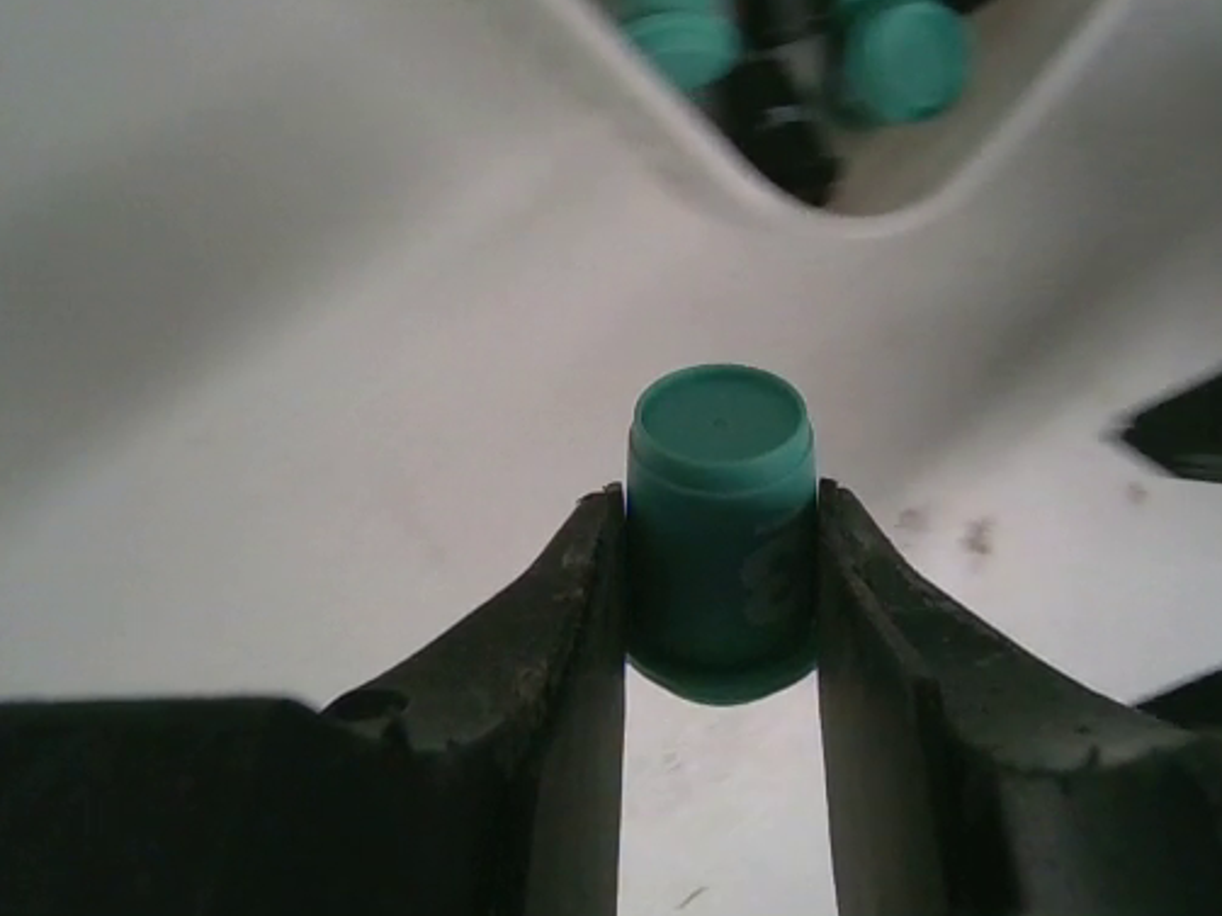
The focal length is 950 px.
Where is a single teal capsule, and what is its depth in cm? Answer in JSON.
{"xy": [720, 518], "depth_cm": 12.1}
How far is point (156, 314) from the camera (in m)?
0.260
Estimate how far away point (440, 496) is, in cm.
27.9
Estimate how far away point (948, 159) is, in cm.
26.1
